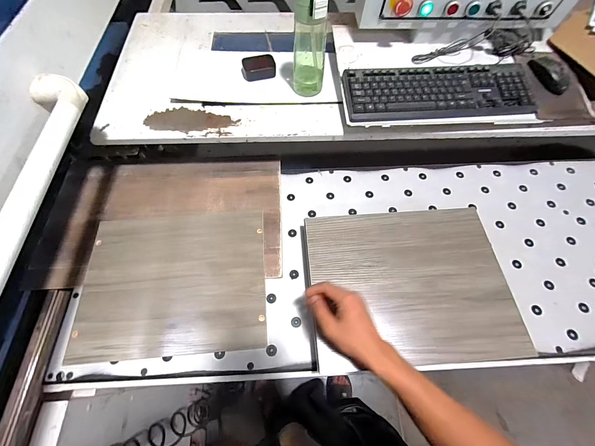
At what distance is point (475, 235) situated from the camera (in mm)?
567

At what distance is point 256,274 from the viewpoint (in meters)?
0.58

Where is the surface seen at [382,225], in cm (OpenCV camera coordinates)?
(18.0, 0.4, 58.4)

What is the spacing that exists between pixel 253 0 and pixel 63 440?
138.9 centimetres

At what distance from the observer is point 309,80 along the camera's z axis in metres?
0.66

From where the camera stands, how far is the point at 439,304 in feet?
1.70

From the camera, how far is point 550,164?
739 mm

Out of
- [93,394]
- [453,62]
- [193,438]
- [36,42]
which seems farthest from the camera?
[193,438]

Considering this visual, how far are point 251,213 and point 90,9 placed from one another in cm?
53.4

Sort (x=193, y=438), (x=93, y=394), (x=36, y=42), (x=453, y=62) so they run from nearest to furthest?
(x=36, y=42)
(x=93, y=394)
(x=453, y=62)
(x=193, y=438)

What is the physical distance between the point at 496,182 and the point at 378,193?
0.32m

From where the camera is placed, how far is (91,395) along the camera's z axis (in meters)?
0.60

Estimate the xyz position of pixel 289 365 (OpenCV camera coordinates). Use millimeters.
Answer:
(-15, 272, 525)

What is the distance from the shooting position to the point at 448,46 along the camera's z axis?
0.68 m

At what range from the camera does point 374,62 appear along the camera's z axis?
66.5cm

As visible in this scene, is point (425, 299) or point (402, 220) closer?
point (425, 299)

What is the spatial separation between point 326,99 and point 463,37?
0.36m

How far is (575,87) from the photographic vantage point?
0.63 metres

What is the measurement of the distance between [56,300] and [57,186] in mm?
284

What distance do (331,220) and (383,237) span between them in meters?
0.11

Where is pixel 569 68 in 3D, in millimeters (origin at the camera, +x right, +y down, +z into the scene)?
(615, -350, 621)
